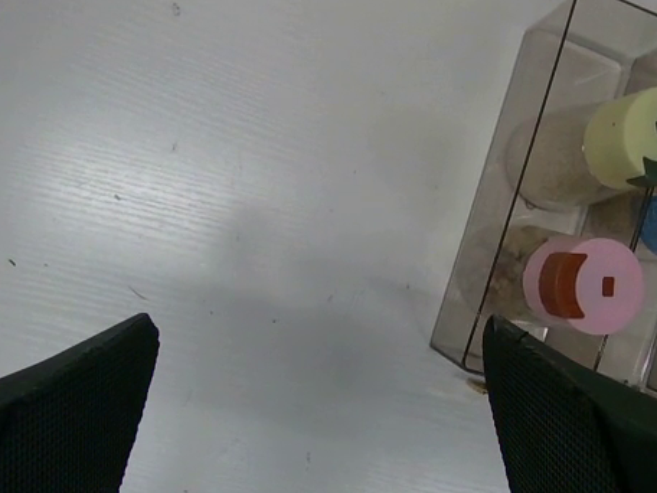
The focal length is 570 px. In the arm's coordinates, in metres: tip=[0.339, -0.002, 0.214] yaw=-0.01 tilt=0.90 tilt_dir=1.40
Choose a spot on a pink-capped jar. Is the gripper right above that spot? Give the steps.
Pink-capped jar: pixel (582, 286)
Where the gripper would land: (265, 286)
Gap right in the image ~ 0.140 m
Gap up in the image ~ 0.006 m
Image right, in the arm's axes = (cos(yaw), sin(yaw)) = (cos(-0.01), sin(-0.01)) = (1.000, -0.010)
Image up, in the arm's axes = (-sin(yaw), cos(yaw)) = (0.010, 1.000)
Move = gap right * image right + gap up * image up = 0.140 * (1.000, -0.010) + 0.006 * (0.010, 1.000) = (0.140, 0.005) m
Target = tip + move = (0.339, -0.002) + (0.140, 0.005) = (0.479, 0.003) m
Distance to move = sqrt(0.140**2 + 0.005**2) = 0.140 m
Lined up (within 0.02 m)? 0.140 >= 0.02, so no
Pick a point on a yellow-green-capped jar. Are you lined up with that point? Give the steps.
Yellow-green-capped jar: pixel (644, 140)
Where the gripper would land: (265, 286)
Gap right in the image ~ 0.170 m
Gap up in the image ~ 0.076 m
Image right, in the arm's axes = (cos(yaw), sin(yaw)) = (cos(-0.01), sin(-0.01)) = (1.000, -0.010)
Image up, in the arm's axes = (-sin(yaw), cos(yaw)) = (0.010, 1.000)
Move = gap right * image right + gap up * image up = 0.170 * (1.000, -0.010) + 0.076 * (0.010, 1.000) = (0.171, 0.074) m
Target = tip + move = (0.339, -0.002) + (0.171, 0.074) = (0.510, 0.072) m
Distance to move = sqrt(0.171**2 + 0.074**2) = 0.186 m
Lined up (within 0.02 m)? 0.186 >= 0.02, so no
